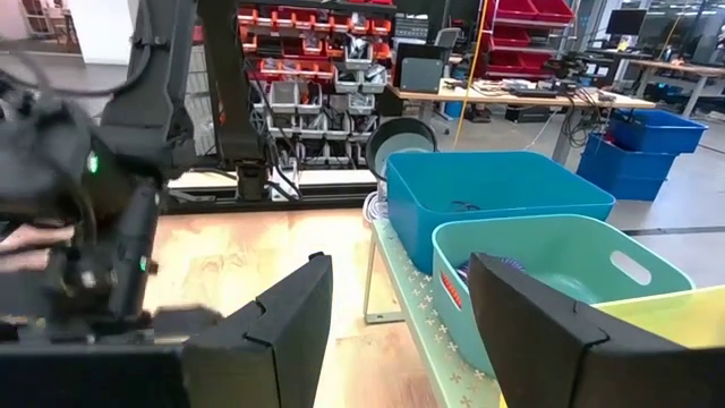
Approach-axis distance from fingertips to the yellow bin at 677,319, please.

0.083 m.

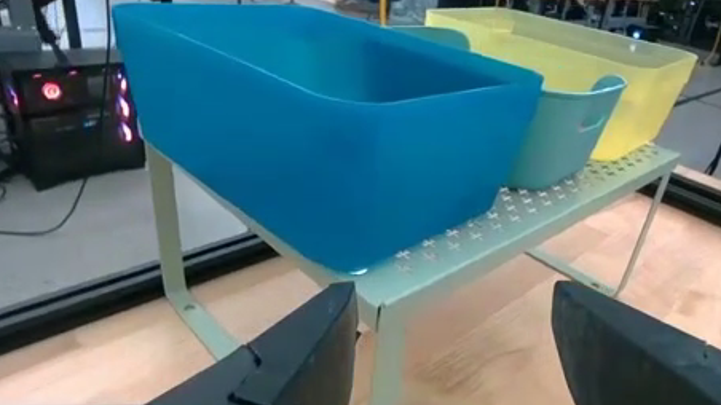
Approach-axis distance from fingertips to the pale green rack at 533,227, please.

0.141 m.

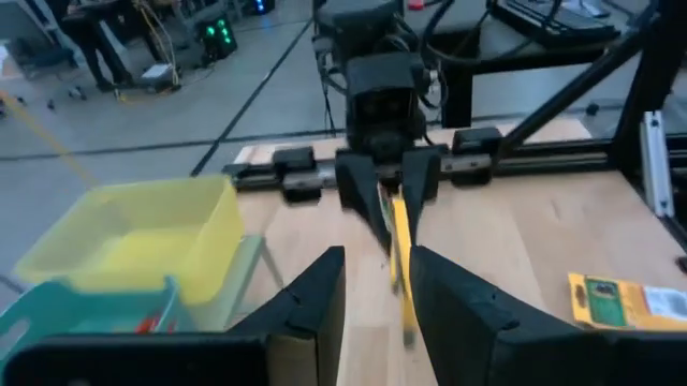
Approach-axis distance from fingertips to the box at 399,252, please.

0.086 m.

